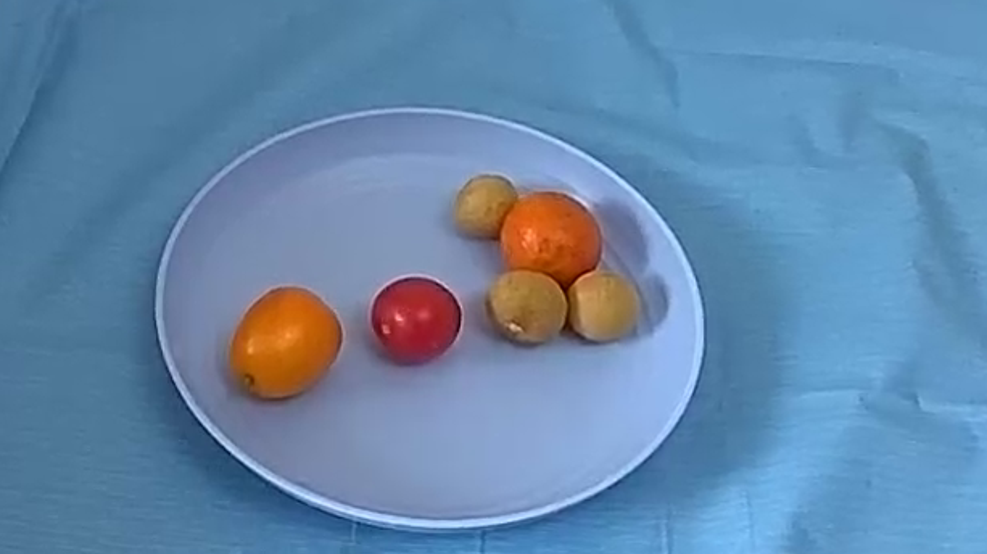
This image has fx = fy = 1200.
**Question:** With the pale blue plate at [438, 459] as the goal, is the required motion of the kumquat to the left or to the right in the image?
Options: right | left
**Answer:** right

**Question:** which direction does the kumquat need to be dragged to reach the tangerine, right or left?
Options: left | right
**Answer:** right

**Question:** Is the kumquat too wide to be grasped by fingers that can open only to 2.2 centimeters?
Options: Yes | No
**Answer:** Yes

**Question:** Relative to the cherry tomato at [414, 318], where is the pale blue plate at [438, 459] along the camera's left/right, up/down and forward/back axes?
Options: 0.8 centimeters to the right, then 4.9 centimeters up, then 1.2 centimeters back | 0.8 centimeters to the right, then 4.9 centimeters down, then 1.2 centimeters back
**Answer:** 0.8 centimeters to the right, then 4.9 centimeters down, then 1.2 centimeters back

**Question:** To put the pale blue plate at [438, 459] at the tangerine, which way in the frame must it move? Answer with up or down.
Options: down | up
**Answer:** up

